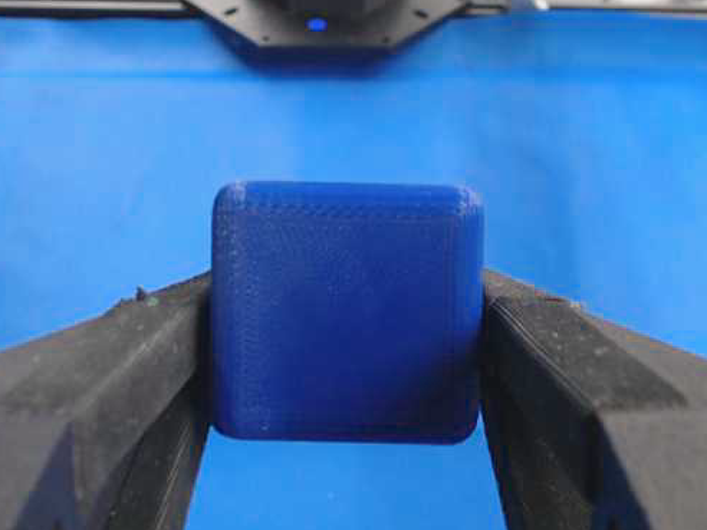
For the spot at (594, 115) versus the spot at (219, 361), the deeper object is the spot at (594, 115).
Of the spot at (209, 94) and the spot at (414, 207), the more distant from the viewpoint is the spot at (209, 94).
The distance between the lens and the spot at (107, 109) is 22 inches.
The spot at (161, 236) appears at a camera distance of 19 inches.
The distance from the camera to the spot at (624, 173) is 21 inches.
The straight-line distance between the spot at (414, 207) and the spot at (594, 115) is 18 inches.
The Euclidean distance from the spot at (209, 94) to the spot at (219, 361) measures 17 inches.
